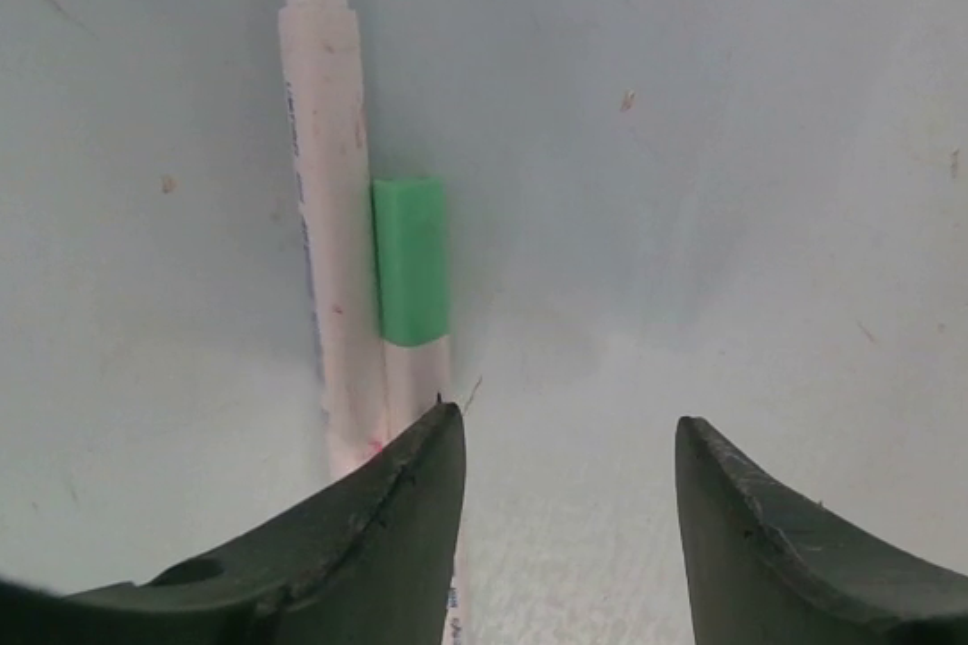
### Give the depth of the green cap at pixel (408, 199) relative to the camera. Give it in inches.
5.4

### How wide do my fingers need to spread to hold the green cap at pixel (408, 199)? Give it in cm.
1.3

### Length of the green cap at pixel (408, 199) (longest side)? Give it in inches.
1.2

